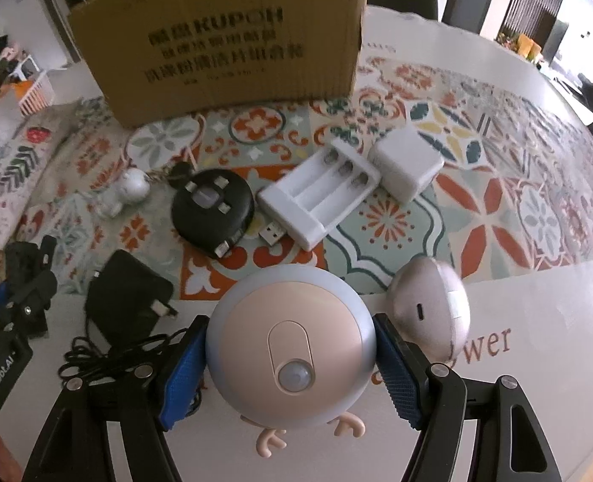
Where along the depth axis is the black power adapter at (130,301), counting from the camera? 12.3 centimetres.
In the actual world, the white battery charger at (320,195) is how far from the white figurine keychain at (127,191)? 13.8 centimetres.
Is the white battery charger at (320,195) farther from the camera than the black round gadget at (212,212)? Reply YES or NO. YES.
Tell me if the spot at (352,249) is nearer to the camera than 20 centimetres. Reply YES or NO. YES.
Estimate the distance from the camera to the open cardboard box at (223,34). 14.6 centimetres.
